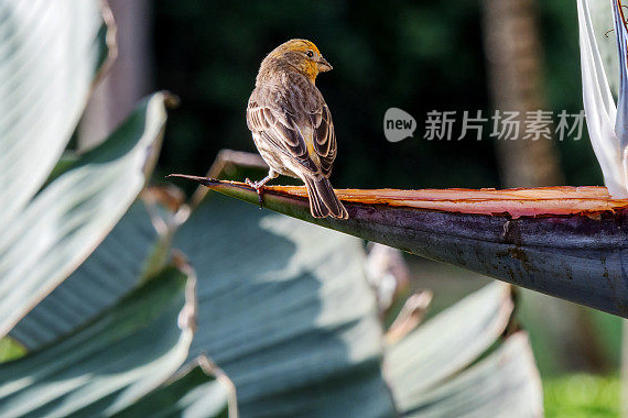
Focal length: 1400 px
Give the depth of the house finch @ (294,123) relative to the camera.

85.7 centimeters from the camera.

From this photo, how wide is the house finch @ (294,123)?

Something like 4.8 centimeters.

